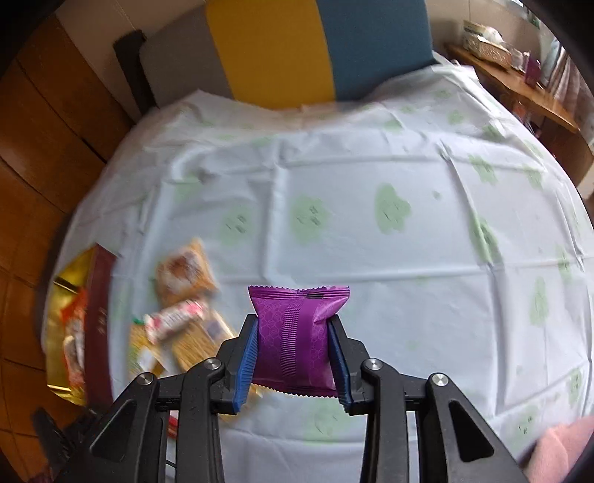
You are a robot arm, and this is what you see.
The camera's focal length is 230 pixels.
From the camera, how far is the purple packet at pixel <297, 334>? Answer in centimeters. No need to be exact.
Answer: About 10 centimetres from the camera.
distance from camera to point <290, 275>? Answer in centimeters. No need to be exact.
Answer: I'd estimate 24 centimetres.
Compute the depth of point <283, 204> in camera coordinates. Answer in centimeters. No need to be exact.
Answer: The depth is 28 centimetres.
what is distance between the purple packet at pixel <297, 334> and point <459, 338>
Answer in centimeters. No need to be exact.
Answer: It comes to 18 centimetres.
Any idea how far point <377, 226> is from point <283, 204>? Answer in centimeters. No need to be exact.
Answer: Approximately 12 centimetres.
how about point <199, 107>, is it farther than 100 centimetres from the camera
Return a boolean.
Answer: False
